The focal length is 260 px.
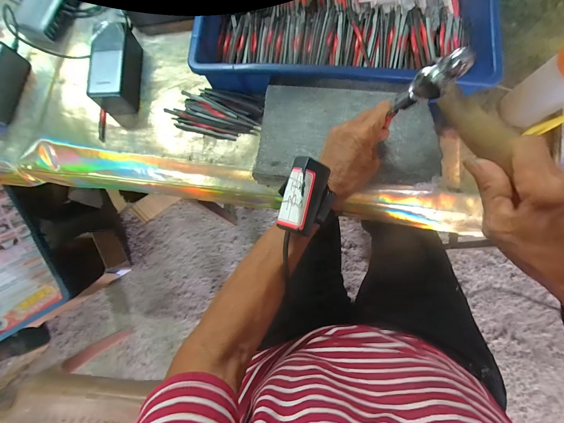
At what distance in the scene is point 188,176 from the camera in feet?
1.397

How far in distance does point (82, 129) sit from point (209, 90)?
0.218 meters

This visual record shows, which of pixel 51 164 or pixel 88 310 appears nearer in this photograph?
pixel 51 164

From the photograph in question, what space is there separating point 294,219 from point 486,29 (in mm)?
403

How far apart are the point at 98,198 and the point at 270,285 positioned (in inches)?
37.31

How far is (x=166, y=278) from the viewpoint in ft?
3.002

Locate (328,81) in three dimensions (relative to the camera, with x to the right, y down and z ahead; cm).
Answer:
(6.6, -18.4, 37.4)

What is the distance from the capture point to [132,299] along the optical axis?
0.893 metres

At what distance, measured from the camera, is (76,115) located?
17.01 inches

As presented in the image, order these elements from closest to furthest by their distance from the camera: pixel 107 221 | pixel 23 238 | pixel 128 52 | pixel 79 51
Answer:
pixel 128 52 → pixel 79 51 → pixel 23 238 → pixel 107 221

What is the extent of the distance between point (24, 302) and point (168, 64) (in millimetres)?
768

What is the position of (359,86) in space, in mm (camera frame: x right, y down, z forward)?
(108, -173, 367)

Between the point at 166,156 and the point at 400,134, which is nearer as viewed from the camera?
the point at 400,134

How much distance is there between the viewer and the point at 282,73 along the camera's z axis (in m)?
0.370

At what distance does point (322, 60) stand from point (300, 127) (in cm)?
12.8

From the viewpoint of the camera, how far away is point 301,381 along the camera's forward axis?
24.6 centimetres

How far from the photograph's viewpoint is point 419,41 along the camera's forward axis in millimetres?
388

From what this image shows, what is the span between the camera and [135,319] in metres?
0.882

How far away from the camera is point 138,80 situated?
1.447 ft

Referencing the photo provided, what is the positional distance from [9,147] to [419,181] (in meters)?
0.647

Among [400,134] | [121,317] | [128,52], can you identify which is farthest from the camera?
[121,317]

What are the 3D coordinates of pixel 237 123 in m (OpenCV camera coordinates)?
(-0.070, -0.138, 0.415)

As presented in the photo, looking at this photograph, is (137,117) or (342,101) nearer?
(342,101)
